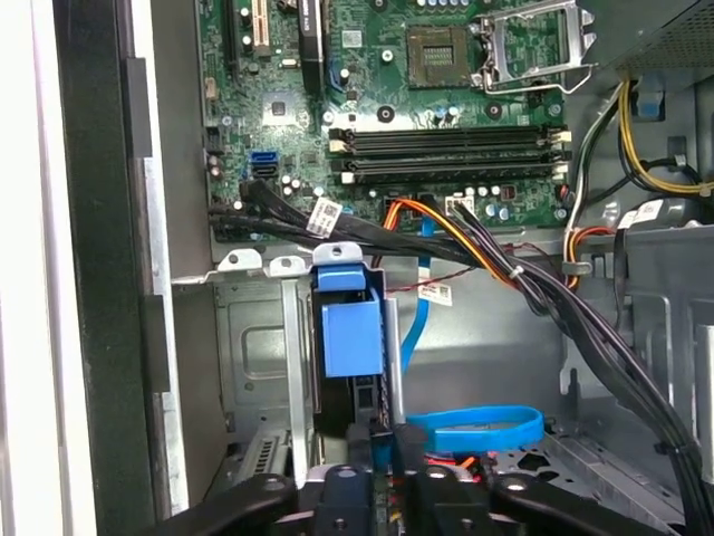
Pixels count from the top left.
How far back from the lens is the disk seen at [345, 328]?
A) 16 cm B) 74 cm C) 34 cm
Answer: A)
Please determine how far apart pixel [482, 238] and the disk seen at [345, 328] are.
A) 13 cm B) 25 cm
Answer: A)
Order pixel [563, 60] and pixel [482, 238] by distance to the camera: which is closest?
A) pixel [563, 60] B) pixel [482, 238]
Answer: B)
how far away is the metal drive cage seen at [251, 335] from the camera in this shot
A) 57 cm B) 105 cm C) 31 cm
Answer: C)
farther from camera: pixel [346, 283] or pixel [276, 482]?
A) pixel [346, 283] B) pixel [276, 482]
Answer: A)
